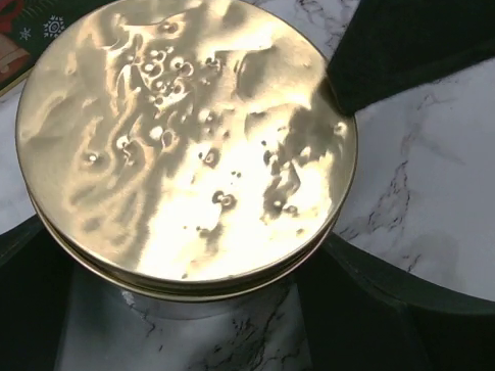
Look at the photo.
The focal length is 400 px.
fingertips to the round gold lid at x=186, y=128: 6.2 cm
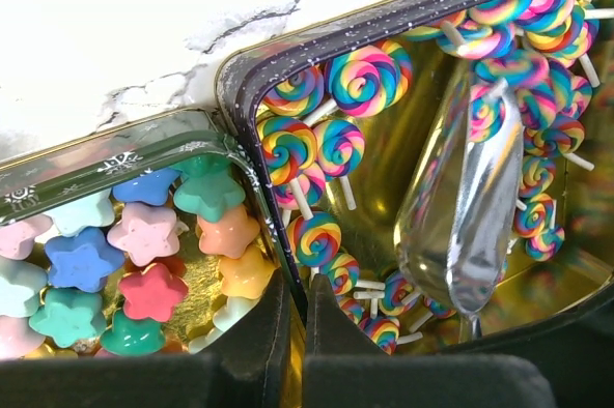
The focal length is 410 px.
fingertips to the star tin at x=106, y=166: 7.6 cm
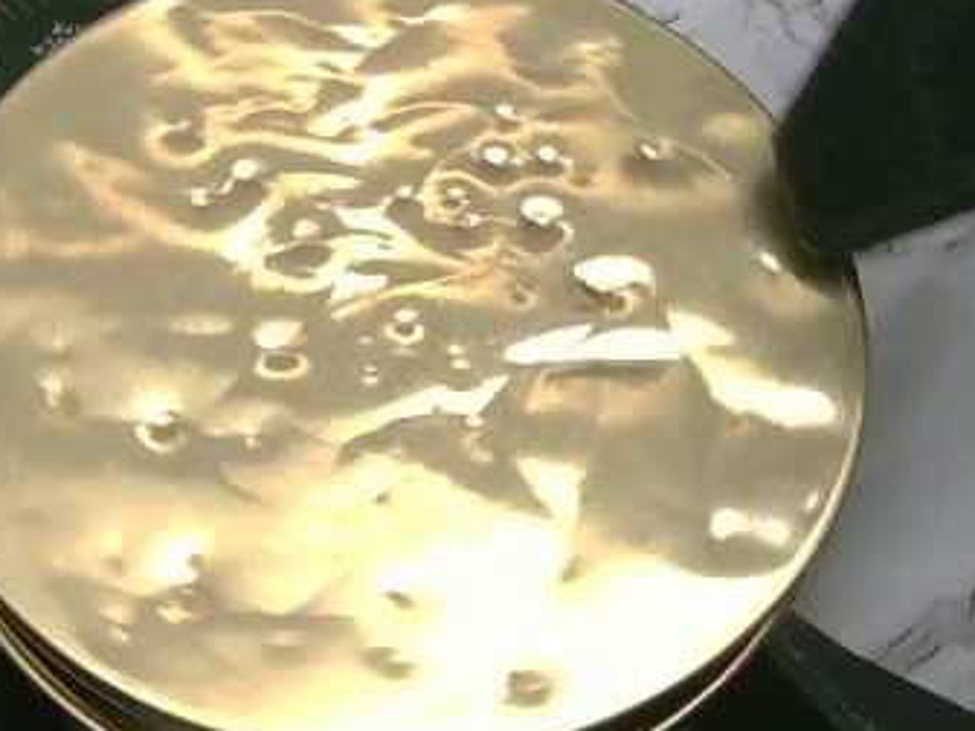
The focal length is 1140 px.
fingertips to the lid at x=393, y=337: 6.2 cm
